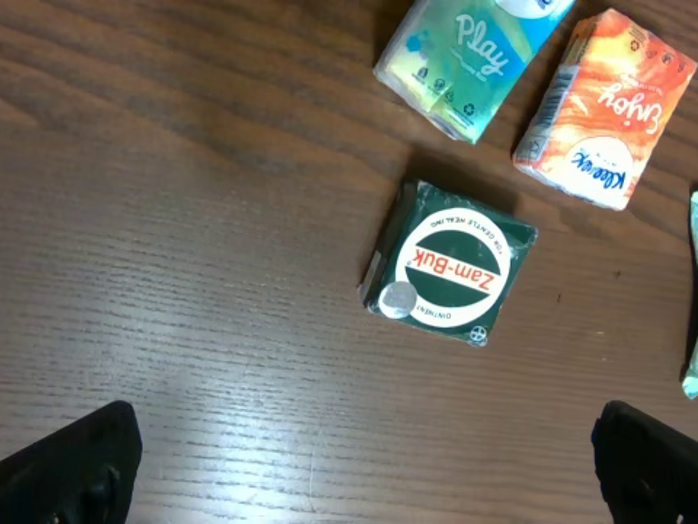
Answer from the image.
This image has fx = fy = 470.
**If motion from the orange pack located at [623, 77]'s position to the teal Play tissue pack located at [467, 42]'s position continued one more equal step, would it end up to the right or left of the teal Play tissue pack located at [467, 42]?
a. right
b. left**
b

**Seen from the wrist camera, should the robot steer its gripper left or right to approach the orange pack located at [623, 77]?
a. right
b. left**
a

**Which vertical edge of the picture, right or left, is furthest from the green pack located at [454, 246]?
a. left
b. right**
a

